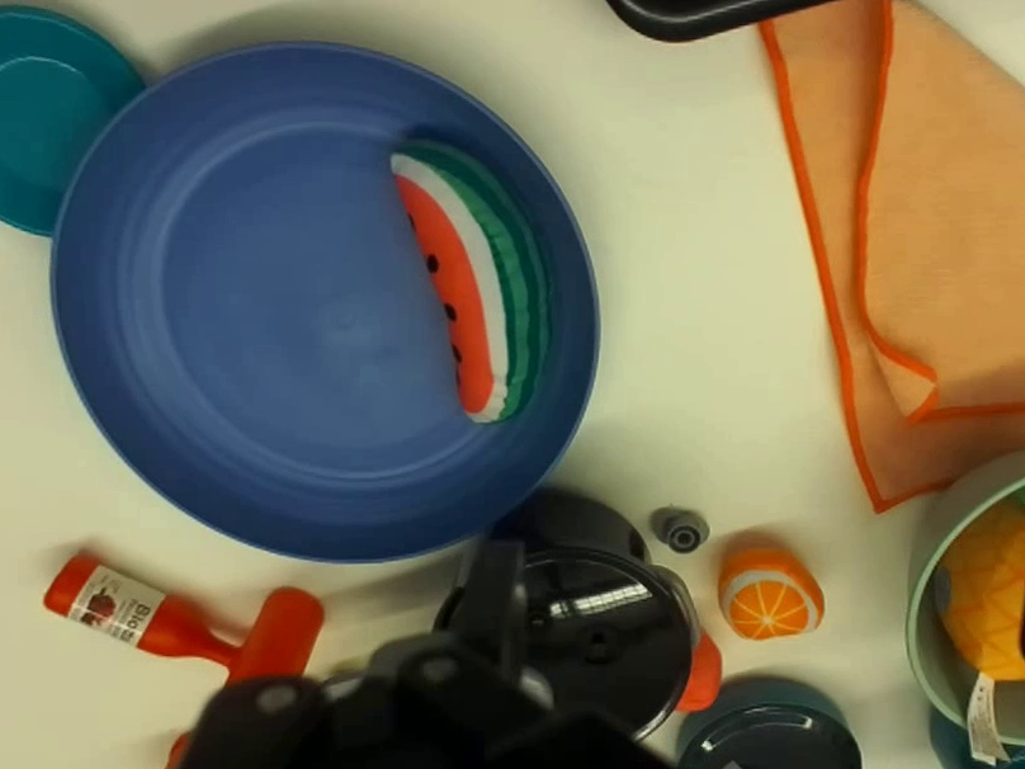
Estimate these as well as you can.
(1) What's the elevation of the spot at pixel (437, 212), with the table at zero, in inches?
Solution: Around 1.7 inches
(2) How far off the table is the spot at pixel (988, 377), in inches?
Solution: Around 0.0 inches
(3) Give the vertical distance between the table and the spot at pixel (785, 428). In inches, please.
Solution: Around 0.0 inches
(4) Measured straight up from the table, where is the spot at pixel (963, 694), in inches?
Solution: Around 2.7 inches
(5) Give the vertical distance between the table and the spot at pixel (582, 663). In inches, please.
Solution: Around 3.7 inches
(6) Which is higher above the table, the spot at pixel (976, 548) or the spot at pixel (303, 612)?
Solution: The spot at pixel (976, 548)
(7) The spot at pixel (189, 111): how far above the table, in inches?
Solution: Around 0.6 inches
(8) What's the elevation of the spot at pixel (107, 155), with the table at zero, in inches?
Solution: Around 1.3 inches
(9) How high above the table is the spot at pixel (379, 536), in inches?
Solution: Around 1.2 inches
